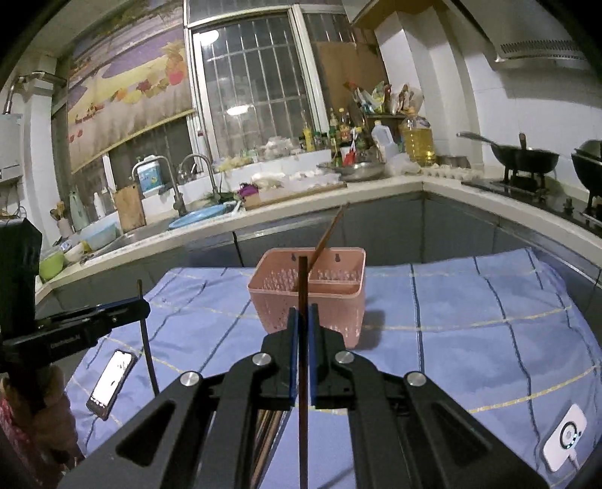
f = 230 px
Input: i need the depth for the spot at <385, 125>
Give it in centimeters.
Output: 104.1
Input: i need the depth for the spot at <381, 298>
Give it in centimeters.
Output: 41.2
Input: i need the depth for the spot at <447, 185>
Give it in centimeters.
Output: 68.7
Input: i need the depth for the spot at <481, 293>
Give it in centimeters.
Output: 33.6
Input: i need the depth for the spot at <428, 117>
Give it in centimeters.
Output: 93.1
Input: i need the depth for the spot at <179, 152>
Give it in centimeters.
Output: 113.4
